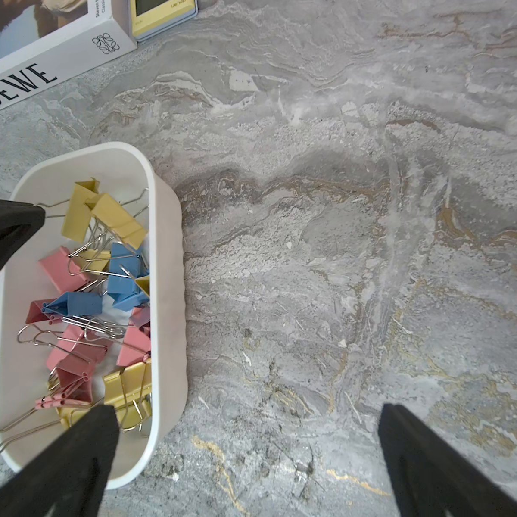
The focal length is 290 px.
To be level with the yellow calculator seen at (159, 20), the gripper must still advance 32.8 centimeters.
For the TCP to aim directly at the yellow calculator seen at (159, 20), the required in-plane correction is 10.3 centimeters to the left and 16.1 centimeters up.
Getting the TCP in line with the yellow clip seen at (107, 210) takes 13.3 centimeters to the left and 0.3 centimeters up.
Depth-wise, along the approach, the pink clip seen at (58, 266) lies in front of the fingers by 18.9 centimeters.
Depth-wise, along the approach, the yellow clip seen at (107, 210) lies in front of the fingers by 19.2 centimeters.
